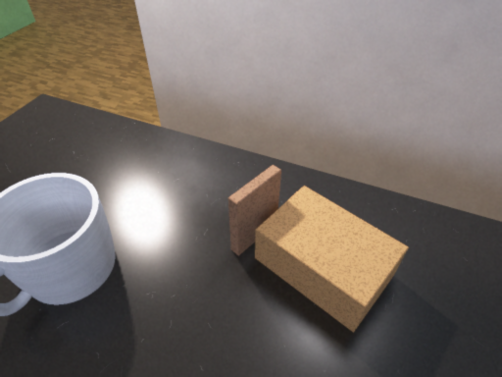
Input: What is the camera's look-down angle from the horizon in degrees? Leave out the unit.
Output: 46
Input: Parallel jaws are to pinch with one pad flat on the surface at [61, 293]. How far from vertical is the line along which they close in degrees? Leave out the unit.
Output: 83
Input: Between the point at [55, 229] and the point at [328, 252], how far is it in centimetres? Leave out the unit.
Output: 26.7
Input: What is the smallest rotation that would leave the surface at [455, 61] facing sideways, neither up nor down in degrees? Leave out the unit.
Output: 0
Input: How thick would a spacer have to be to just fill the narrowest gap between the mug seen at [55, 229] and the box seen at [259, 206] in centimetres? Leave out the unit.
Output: 10.8
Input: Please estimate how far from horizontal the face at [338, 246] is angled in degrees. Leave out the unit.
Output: 0
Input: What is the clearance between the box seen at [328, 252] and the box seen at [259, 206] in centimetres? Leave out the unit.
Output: 1.2
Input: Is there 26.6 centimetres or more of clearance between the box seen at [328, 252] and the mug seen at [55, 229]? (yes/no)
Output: no
